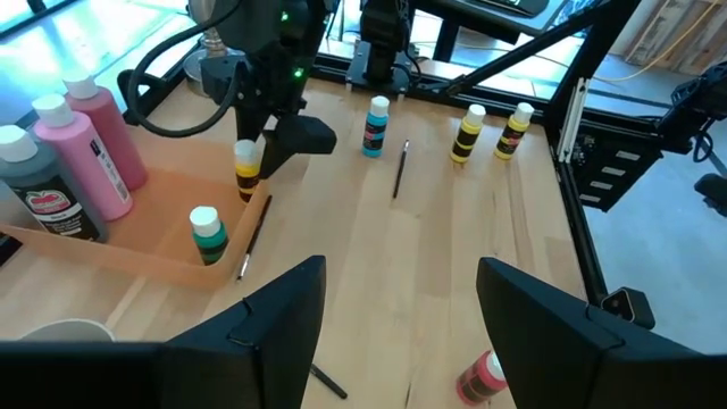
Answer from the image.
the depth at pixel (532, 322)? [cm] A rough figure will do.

About 8 centimeters.

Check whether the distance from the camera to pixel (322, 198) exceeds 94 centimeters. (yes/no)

No.

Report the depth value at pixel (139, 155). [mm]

About 511 millimeters.

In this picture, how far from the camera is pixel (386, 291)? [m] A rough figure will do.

About 0.46 meters.

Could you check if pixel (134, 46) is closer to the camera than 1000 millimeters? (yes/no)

No.

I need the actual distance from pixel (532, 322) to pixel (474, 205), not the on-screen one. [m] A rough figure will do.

About 0.52 meters.

